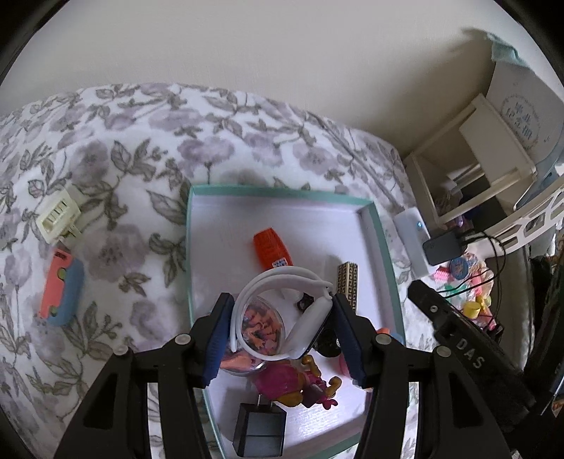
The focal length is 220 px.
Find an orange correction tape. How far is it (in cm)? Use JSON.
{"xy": [272, 249], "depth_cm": 20.4}
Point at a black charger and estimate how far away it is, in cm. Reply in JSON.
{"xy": [259, 429], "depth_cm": 13.3}
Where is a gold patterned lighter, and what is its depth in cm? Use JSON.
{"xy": [347, 282], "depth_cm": 22.3}
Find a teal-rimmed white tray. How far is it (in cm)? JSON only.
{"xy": [282, 192], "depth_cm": 22.8}
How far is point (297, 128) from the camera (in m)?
0.314
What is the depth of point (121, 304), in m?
0.153
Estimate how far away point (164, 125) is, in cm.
22.7
